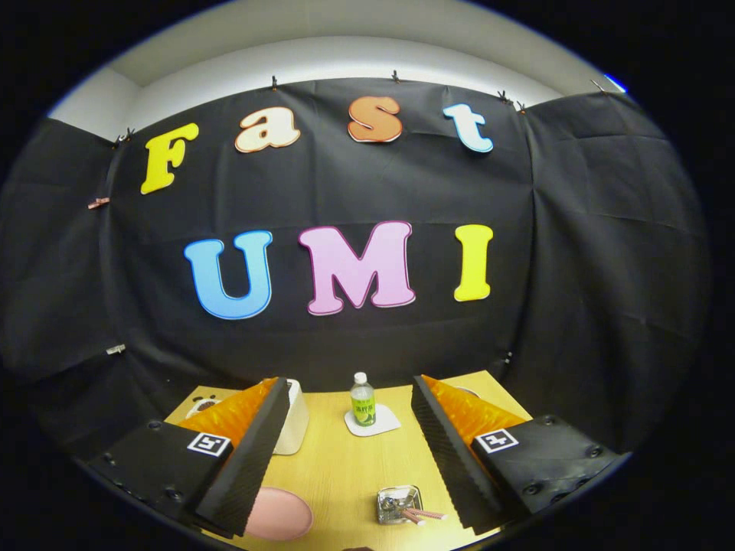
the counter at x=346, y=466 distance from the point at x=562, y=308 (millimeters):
912
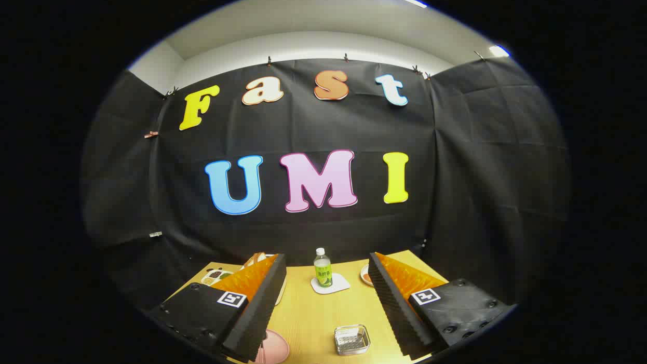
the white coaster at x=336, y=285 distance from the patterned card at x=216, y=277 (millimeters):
608
